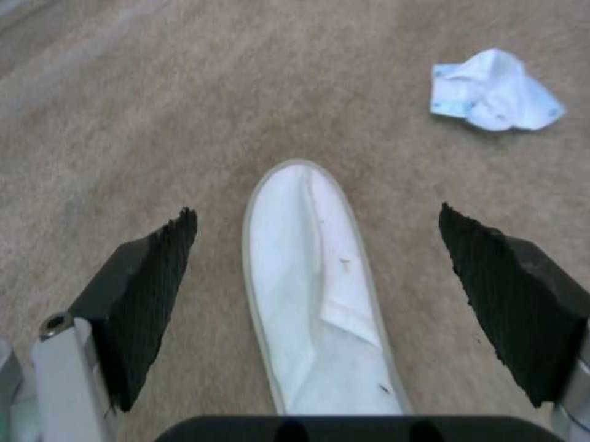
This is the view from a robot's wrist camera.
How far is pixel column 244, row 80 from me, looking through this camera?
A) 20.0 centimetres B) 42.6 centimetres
B
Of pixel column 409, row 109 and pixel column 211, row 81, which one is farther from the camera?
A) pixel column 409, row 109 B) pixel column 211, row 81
B
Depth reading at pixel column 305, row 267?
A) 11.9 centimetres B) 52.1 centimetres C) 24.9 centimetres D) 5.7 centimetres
C
